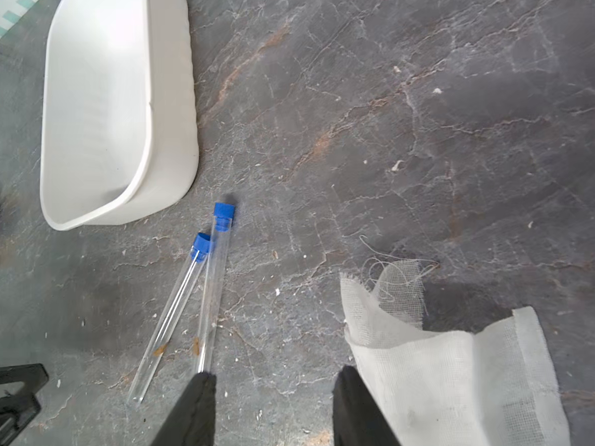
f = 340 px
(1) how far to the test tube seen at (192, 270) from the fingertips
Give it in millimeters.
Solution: 207 mm
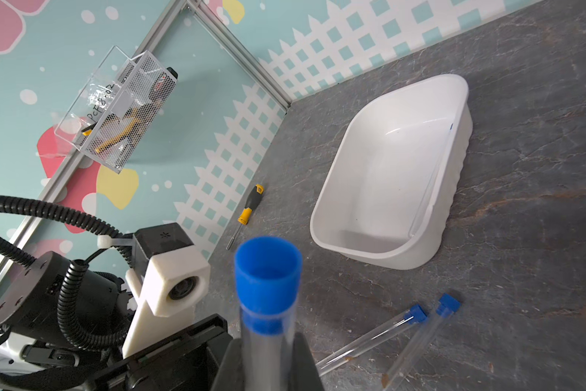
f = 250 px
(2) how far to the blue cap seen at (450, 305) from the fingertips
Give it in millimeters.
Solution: 247 mm
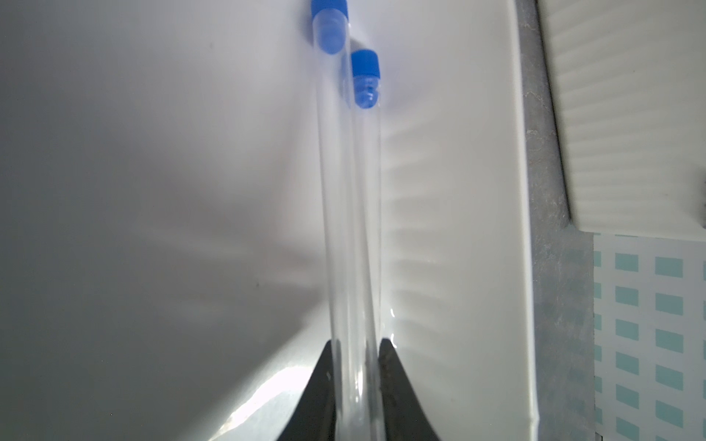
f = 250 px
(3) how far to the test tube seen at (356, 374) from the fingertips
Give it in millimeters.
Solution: 15 mm
